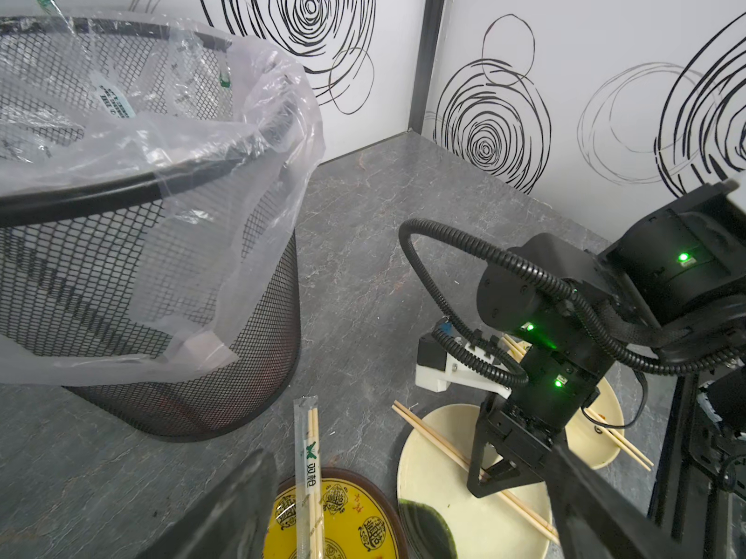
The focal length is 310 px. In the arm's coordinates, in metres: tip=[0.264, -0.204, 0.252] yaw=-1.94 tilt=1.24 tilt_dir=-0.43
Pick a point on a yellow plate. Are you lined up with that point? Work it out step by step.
Yellow plate: at (352, 525)
Spot straight below the gripper: (365, 551)
Gap right in the image: about -0.013 m
Gap up in the image: about 0.017 m
Image right, in the arm's axes = (cos(yaw), sin(yaw)) = (cos(-1.94), sin(-1.94)) = (-0.361, -0.933)
Image up, in the arm's axes = (-sin(yaw), cos(yaw)) = (0.933, -0.361)
Move = gap right * image right + gap up * image up = -0.013 * (-0.361, -0.933) + 0.017 * (0.933, -0.361) = (0.021, 0.006) m
New position = tip + move = (0.264, -0.204) + (0.021, 0.006) = (0.285, -0.198) m
Distance to move = sqrt(0.021^2 + 0.006^2) = 0.022 m
Lined up (within 0.02 m)? 0.022 >= 0.02, so no
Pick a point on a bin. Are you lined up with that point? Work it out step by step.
Bin: at (61, 299)
Spot straight below the gripper: (365, 551)
Gap right in the image: about -0.150 m
Gap up in the image: about 0.062 m
Image right, in the arm's axes = (cos(yaw), sin(yaw)) = (cos(-1.94), sin(-1.94)) = (-0.361, -0.933)
Image up, in the arm's axes = (-sin(yaw), cos(yaw)) = (0.933, -0.361)
Move = gap right * image right + gap up * image up = -0.150 * (-0.361, -0.933) + 0.062 * (0.933, -0.361) = (0.112, 0.118) m
New position = tip + move = (0.264, -0.204) + (0.112, 0.118) = (0.376, -0.086) m
Distance to move = sqrt(0.112^2 + 0.118^2) = 0.163 m
Lined up (within 0.02 m)? 0.163 >= 0.02, so no
